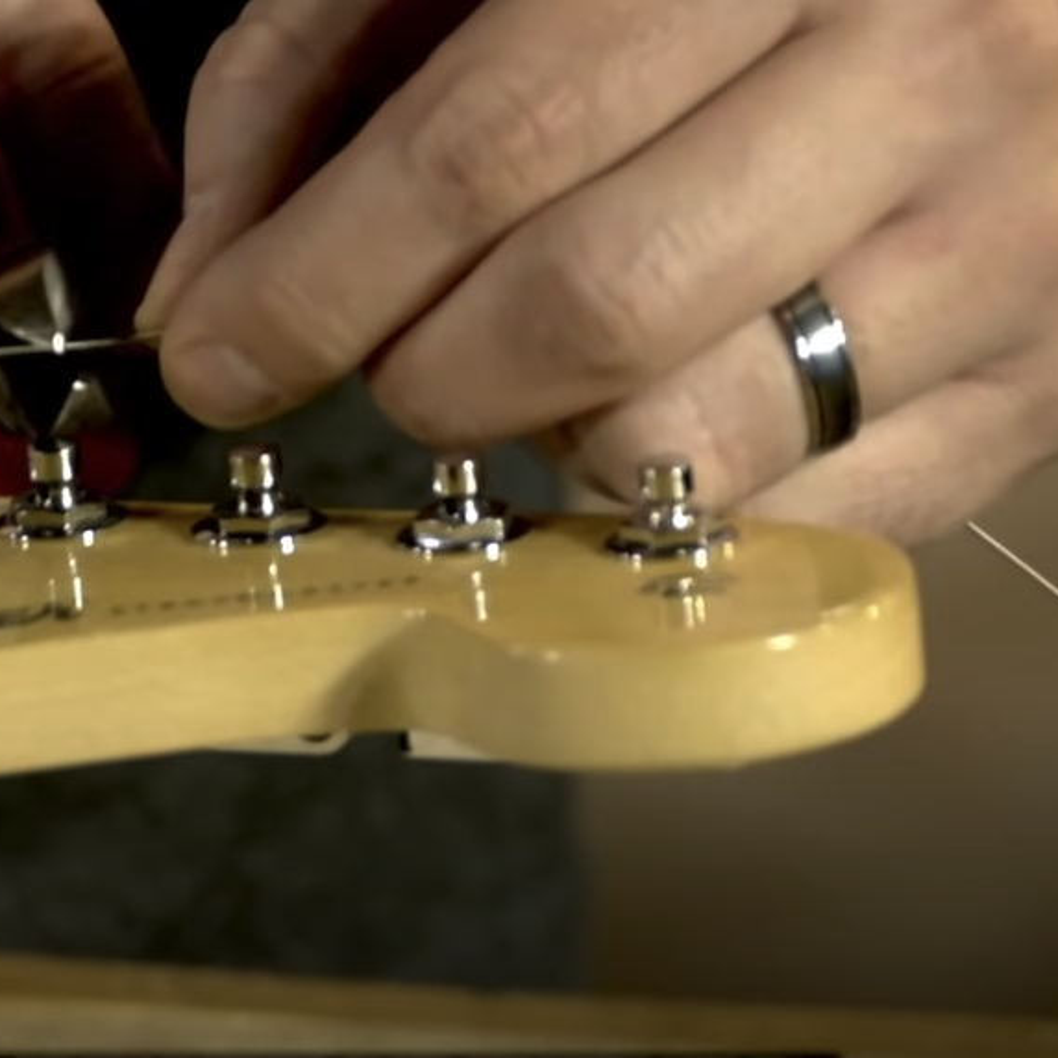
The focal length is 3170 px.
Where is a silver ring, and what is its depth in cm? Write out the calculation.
Pixel: (822, 369)
Opposite edges: (803, 287), (838, 446)
Span in the image = sqrt((838 - 803)^2 + (446 - 287)^2) = 163 px
Actual span: about 2.0 cm
Distance = focal length * actual span / span in the image = 3170 * 2.0 / 163 = 38.9 cm
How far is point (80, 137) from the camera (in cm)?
44.9
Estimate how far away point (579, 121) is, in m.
0.367
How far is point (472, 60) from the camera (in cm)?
37.1
